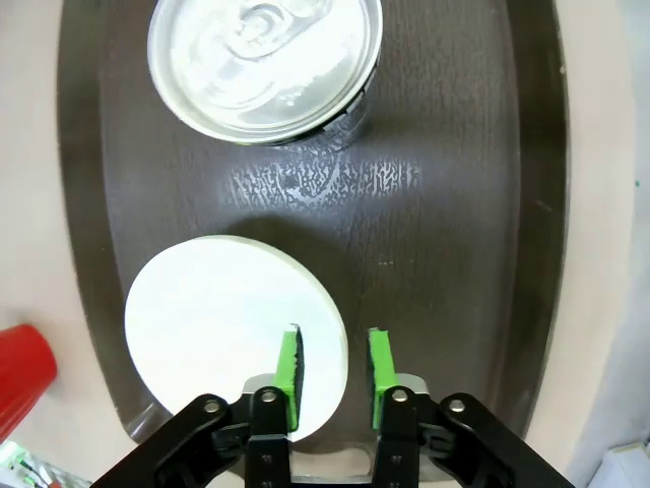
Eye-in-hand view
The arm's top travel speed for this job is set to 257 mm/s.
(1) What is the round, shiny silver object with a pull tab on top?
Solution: A drink can
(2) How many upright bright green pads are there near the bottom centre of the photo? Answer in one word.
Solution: Two
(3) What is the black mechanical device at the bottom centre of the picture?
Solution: It is a robot gripper.
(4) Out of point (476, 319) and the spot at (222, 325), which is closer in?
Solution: the spot at (222, 325)
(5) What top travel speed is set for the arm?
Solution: 257 mm/s
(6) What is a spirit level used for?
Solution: It is used to check whether a surface is perfectly horizontal or vertical.
